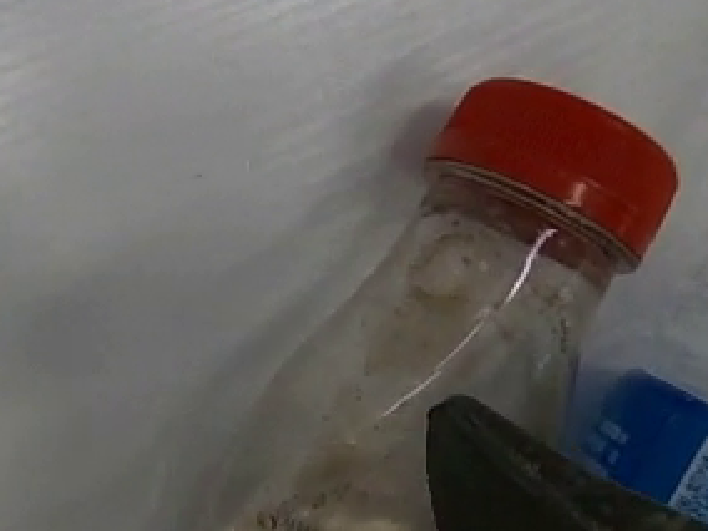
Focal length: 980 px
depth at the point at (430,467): 16 cm
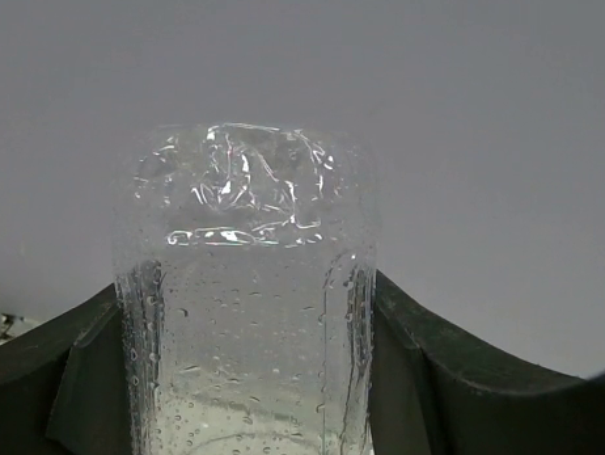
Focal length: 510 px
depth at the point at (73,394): 8 cm
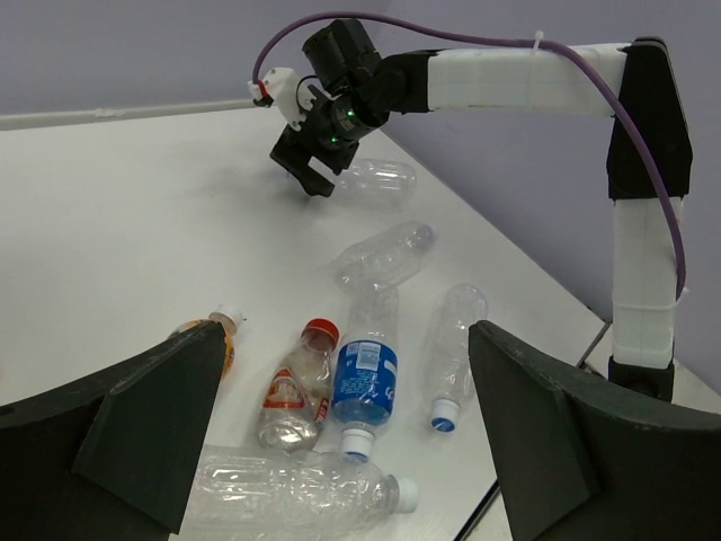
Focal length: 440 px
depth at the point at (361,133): 53 cm
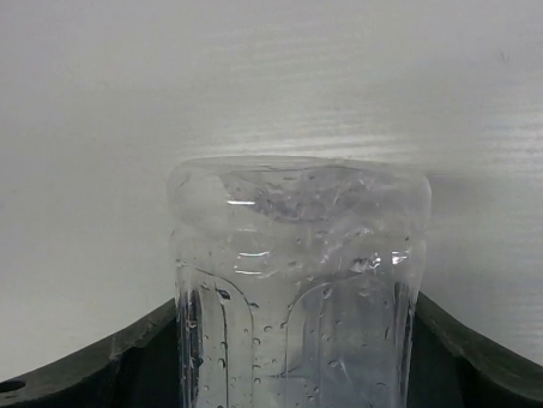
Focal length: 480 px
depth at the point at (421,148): 17 cm
